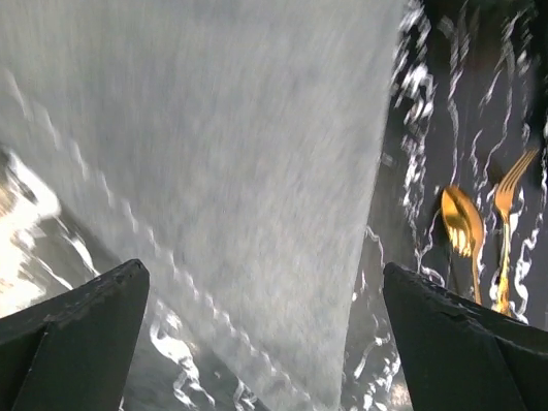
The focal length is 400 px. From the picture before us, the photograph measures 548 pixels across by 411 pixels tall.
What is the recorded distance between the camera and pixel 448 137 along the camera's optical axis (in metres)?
0.370

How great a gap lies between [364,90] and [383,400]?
28.8 cm

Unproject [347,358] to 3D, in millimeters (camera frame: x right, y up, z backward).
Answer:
(66, -138, -356)

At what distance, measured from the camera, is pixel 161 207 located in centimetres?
26.7

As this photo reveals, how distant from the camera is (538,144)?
1.396ft

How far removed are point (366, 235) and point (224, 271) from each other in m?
0.129

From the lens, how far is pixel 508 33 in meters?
0.384

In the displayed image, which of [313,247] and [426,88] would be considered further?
[426,88]

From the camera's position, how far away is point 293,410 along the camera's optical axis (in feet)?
1.109

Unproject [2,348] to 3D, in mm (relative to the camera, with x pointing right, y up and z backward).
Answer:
(-46, -24, -67)

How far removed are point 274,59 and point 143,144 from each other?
0.109 m

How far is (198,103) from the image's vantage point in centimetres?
26.9

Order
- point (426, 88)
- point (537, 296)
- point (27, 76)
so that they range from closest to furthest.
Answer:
point (27, 76) → point (426, 88) → point (537, 296)

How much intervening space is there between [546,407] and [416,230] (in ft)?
1.048

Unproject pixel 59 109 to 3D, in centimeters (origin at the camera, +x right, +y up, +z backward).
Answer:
(-12.5, 5.6, -23.5)

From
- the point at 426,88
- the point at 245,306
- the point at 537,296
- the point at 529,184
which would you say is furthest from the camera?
the point at 537,296

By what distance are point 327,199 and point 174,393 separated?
0.614ft

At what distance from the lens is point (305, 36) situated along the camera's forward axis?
0.973ft

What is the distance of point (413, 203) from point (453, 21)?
6.42 inches

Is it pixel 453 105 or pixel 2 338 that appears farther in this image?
pixel 453 105

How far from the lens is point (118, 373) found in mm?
117

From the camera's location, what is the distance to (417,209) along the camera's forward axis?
0.366 metres

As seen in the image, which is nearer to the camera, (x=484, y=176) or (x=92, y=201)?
(x=92, y=201)
